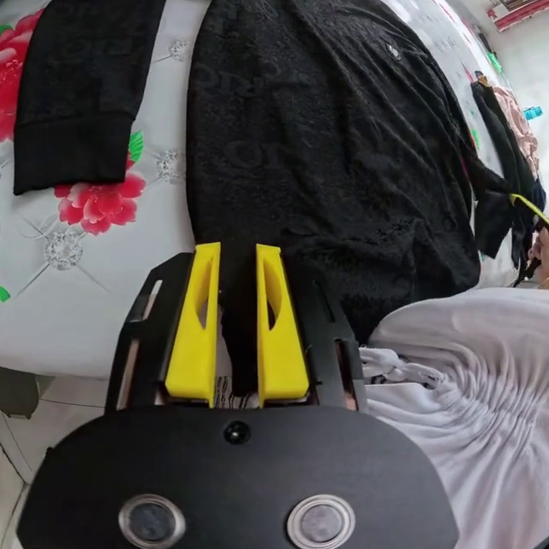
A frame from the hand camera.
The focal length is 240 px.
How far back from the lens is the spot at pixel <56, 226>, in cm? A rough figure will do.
roughly 13 cm
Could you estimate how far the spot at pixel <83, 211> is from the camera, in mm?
roughly 136 mm
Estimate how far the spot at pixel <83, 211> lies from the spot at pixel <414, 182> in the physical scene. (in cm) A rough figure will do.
roughly 37 cm
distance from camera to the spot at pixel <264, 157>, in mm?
roughly 190 mm
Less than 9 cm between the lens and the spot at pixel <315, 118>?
no
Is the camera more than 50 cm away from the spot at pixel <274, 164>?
no
